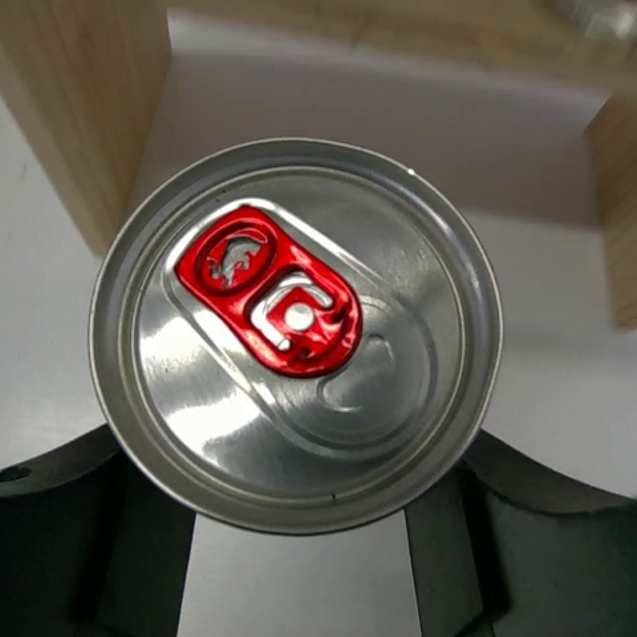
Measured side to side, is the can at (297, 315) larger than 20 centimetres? no
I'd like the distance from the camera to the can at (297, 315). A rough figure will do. 8 centimetres
